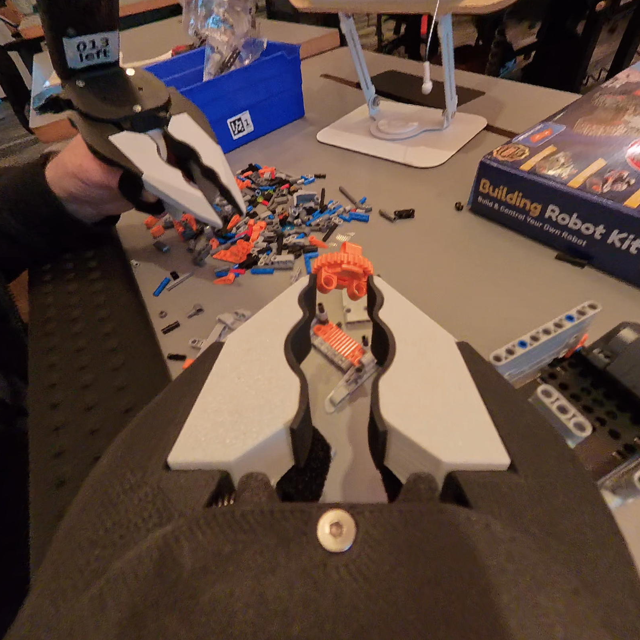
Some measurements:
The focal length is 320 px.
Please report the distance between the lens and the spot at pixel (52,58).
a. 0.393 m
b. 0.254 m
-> b. 0.254 m
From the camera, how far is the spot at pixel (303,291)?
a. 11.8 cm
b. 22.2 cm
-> a. 11.8 cm
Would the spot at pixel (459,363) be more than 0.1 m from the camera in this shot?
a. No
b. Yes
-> a. No
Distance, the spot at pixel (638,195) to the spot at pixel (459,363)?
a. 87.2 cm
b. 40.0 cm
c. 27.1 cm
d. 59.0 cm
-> c. 27.1 cm
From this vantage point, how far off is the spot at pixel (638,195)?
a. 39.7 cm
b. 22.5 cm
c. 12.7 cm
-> b. 22.5 cm
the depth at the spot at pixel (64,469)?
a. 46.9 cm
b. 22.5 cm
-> b. 22.5 cm
